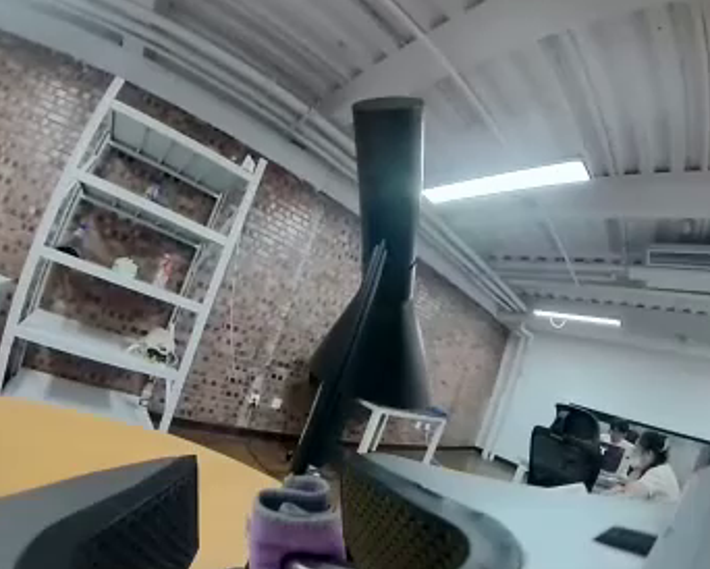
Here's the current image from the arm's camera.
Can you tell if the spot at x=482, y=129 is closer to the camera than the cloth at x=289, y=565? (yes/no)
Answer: No.
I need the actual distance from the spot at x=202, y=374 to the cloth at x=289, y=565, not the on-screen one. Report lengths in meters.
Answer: 2.34 m.
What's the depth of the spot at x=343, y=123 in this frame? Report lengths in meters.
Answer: 2.29 m.
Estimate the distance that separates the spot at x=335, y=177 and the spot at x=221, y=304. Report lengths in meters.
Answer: 1.57 m.
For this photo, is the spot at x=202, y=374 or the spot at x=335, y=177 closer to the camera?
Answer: The spot at x=202, y=374.
